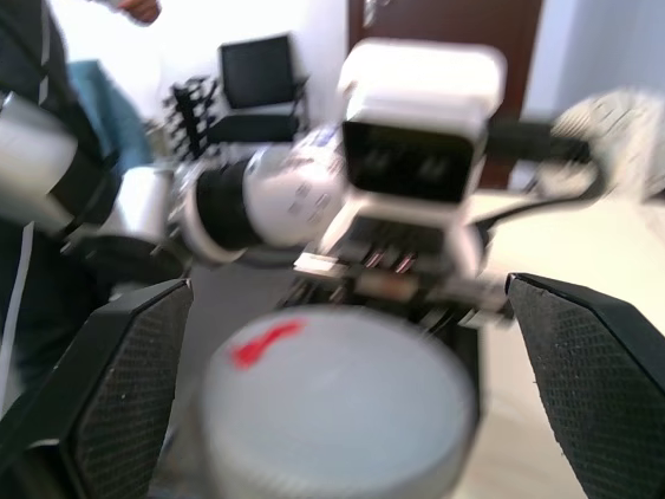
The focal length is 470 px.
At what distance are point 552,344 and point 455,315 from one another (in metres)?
0.07

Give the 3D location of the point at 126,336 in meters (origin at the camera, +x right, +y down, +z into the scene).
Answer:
(-0.030, 0.013, 0.068)

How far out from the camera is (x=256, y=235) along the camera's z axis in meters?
0.28

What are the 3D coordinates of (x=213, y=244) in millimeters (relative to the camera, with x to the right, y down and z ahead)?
(-74, -3, 290)

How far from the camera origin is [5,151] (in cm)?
23.7

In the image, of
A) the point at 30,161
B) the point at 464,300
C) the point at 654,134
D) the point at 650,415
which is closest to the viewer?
the point at 650,415

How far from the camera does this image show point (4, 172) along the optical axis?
0.787ft

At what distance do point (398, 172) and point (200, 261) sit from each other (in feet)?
0.62

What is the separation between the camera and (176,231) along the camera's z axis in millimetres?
288

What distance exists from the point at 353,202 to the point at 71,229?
193 mm

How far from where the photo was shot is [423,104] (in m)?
0.13

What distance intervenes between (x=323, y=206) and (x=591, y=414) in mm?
184

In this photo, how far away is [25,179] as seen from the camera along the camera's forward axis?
9.73 inches

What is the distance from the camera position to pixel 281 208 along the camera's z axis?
254 mm

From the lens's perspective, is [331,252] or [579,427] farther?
[331,252]

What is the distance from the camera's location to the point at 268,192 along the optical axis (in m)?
0.25

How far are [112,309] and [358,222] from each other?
0.365ft

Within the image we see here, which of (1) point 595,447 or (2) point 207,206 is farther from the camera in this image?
(2) point 207,206

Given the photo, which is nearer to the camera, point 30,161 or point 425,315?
point 425,315

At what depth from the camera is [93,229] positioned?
28.2 centimetres

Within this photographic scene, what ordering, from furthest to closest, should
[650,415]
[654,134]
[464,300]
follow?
[654,134]
[464,300]
[650,415]

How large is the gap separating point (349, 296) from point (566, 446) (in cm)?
9.0

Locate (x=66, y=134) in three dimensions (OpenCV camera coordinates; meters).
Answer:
(-0.155, -0.068, 0.267)
